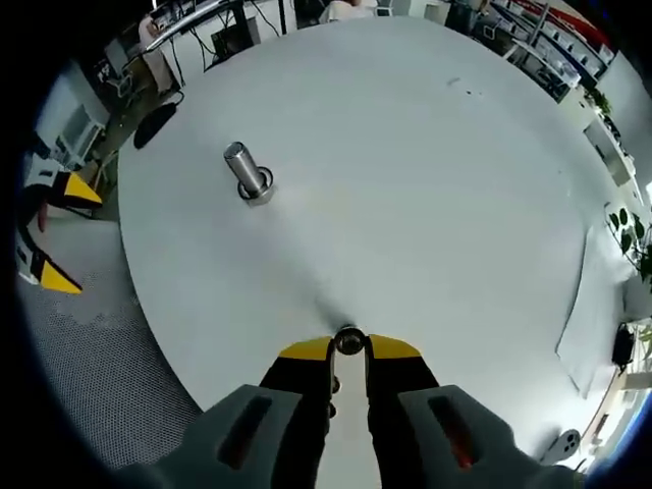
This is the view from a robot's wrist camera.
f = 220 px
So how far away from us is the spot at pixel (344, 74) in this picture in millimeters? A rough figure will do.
About 270 mm.
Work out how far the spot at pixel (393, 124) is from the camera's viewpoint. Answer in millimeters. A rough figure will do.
About 231 mm.
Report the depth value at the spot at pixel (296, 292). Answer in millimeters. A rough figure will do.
About 173 mm.
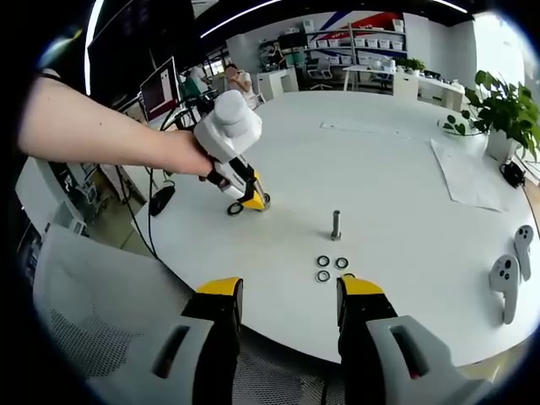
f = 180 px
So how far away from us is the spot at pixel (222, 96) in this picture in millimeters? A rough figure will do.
About 169 mm.
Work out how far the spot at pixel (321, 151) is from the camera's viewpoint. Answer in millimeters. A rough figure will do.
About 452 mm.
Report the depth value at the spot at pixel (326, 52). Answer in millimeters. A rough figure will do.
About 3798 mm.
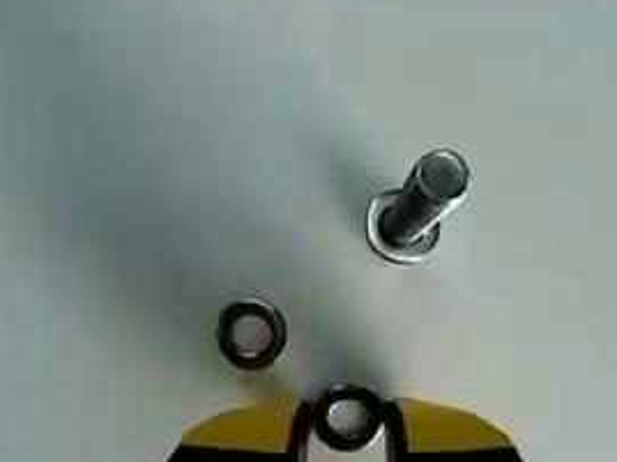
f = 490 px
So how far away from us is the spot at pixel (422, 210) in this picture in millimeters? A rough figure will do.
About 85 mm.
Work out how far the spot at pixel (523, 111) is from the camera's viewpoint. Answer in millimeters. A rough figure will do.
About 138 mm.
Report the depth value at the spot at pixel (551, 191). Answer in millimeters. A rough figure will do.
About 134 mm.
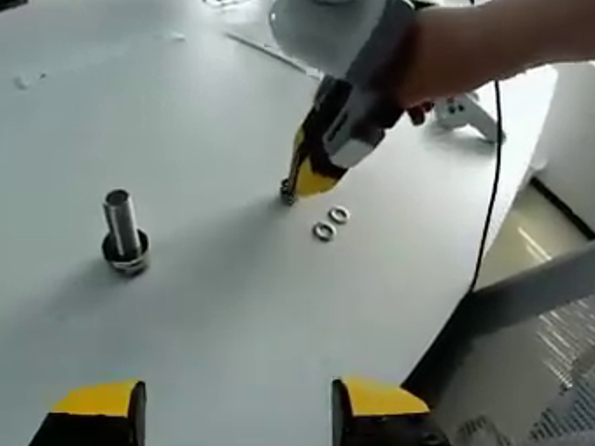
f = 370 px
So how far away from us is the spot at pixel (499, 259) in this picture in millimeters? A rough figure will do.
About 1669 mm.
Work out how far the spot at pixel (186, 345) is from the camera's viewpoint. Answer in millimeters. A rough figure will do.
About 233 mm.
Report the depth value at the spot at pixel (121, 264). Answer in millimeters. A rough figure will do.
About 245 mm.
